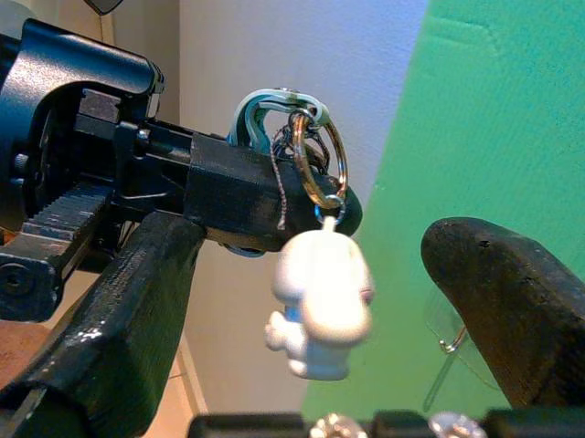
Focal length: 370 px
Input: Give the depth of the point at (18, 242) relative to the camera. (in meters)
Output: 0.08 meters
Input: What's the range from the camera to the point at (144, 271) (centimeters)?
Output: 7 centimeters
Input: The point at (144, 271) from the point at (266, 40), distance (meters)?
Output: 0.37 meters
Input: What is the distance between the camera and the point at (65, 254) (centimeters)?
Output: 8 centimeters
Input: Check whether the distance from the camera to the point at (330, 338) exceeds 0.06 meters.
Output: yes
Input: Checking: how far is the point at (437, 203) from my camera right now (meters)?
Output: 0.20 meters
